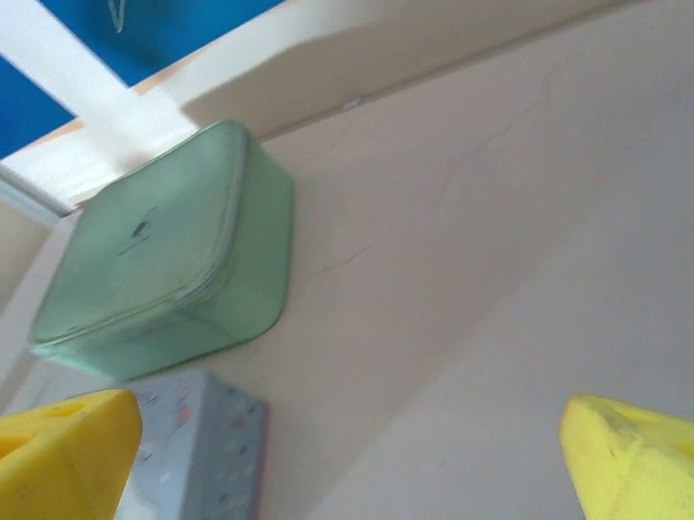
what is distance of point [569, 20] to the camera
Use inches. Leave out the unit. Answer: 16.7
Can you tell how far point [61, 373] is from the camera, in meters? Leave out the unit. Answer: 0.525
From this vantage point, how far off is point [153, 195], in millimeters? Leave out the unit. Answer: 456
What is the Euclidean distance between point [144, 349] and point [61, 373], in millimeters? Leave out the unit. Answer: 220
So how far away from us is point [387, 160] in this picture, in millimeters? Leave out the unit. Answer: 436
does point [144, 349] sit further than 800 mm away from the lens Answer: no
